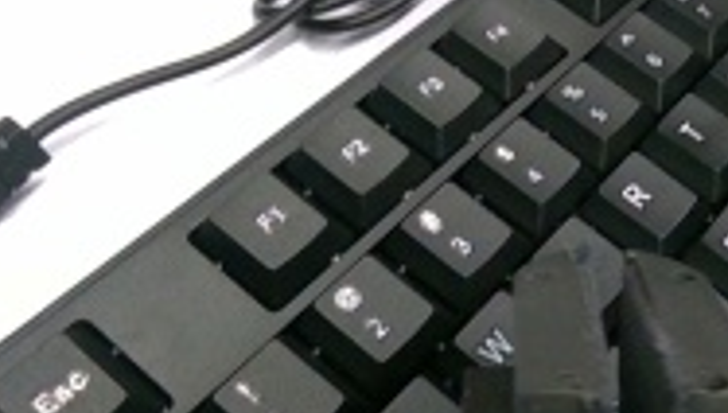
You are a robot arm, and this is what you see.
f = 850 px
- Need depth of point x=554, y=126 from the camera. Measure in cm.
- 15.2 centimetres.
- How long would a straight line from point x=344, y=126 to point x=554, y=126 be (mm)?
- 38 millimetres.
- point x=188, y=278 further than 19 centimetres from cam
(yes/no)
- No.
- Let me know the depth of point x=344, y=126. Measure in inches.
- 5.8 inches.
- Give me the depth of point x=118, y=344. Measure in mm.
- 128 millimetres.
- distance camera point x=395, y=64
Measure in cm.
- 15.8 centimetres.
